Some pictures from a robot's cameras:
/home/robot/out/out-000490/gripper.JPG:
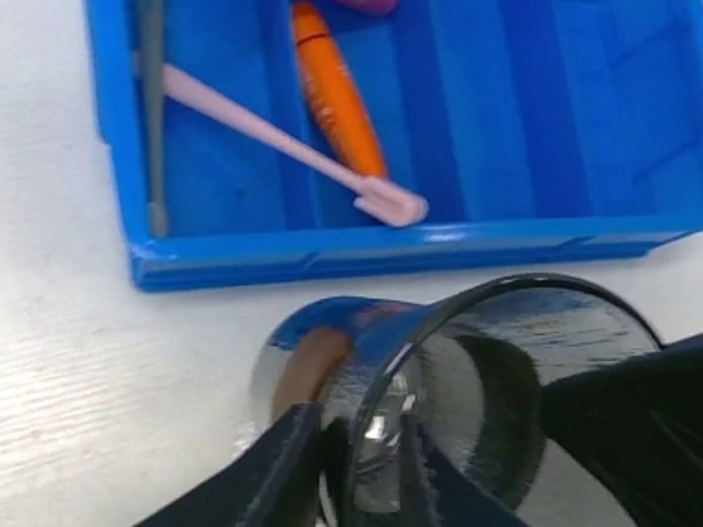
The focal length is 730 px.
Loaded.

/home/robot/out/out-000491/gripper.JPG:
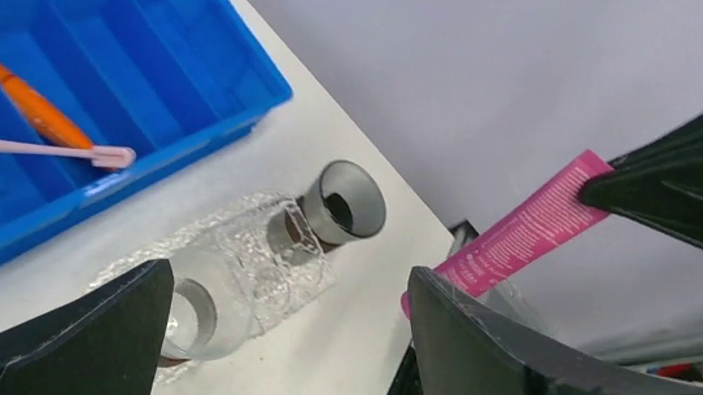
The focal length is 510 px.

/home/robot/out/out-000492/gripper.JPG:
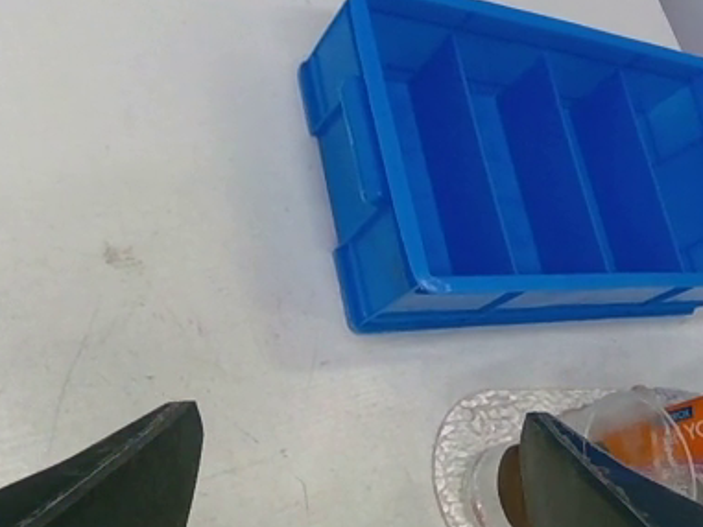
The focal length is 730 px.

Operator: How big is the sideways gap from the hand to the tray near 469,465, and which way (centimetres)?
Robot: right 5.7
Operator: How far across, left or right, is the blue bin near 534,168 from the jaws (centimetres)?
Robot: right 11.1
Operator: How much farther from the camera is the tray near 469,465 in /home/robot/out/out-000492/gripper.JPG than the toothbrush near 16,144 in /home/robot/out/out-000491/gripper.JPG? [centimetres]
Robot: 7.3
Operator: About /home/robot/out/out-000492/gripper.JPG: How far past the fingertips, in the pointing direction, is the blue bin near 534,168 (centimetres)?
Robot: 35.5
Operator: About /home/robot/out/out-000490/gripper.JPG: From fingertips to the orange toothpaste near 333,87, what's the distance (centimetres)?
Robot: 28.9
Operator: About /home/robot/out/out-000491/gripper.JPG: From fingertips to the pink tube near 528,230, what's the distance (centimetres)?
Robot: 18.2
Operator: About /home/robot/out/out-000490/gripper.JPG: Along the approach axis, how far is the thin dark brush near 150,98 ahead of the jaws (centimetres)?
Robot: 23.6
